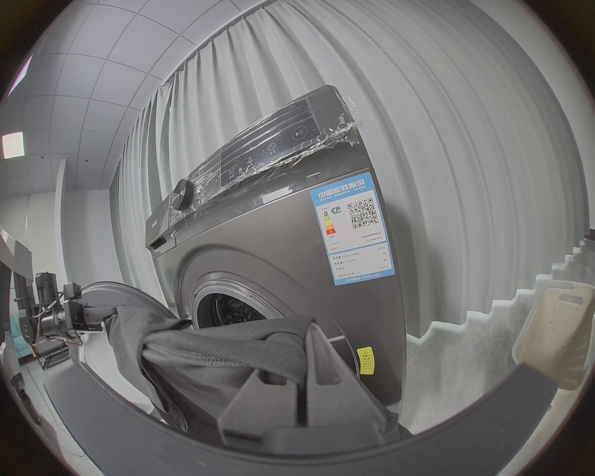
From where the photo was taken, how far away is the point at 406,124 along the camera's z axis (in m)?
0.54

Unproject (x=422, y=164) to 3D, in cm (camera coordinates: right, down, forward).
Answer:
(52.9, -31.0, 54.4)

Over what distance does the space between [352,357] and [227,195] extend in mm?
281

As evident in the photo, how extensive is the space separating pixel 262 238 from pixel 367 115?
75.1 cm

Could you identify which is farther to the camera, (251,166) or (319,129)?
(251,166)

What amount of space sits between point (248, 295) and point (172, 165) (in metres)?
1.46

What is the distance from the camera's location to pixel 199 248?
26.4cm

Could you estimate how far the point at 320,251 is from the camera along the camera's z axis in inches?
6.94

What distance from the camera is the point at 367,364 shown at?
17.1cm

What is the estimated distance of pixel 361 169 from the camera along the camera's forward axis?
0.15 meters

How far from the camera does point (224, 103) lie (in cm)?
85.3

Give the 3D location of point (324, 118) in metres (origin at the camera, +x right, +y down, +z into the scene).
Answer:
(0.029, -0.127, 0.147)

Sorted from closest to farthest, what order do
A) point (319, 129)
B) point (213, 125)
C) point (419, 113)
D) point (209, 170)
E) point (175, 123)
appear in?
point (319, 129) → point (209, 170) → point (419, 113) → point (213, 125) → point (175, 123)

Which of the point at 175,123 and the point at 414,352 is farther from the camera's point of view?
the point at 175,123

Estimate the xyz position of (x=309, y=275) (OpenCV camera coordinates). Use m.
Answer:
(0.014, 0.046, 0.186)

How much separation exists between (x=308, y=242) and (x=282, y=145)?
115mm

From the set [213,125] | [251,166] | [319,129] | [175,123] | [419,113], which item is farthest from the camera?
[175,123]

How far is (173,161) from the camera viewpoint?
1069 millimetres

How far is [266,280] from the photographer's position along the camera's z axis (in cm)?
22.0

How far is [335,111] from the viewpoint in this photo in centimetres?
14.2

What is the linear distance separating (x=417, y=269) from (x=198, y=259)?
0.79 m

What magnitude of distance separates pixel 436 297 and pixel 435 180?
53.4 centimetres

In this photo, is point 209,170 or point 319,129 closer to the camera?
point 319,129
